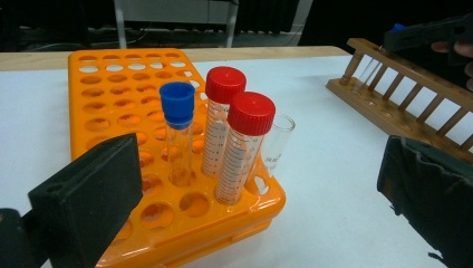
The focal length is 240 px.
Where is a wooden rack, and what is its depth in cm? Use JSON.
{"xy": [386, 113], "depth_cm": 35.8}
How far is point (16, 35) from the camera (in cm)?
144.0
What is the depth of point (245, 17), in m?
2.232
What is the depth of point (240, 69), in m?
0.407
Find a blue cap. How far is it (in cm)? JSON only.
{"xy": [176, 92], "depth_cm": 11.5}
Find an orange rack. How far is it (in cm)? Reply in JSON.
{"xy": [181, 226], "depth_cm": 13.6}
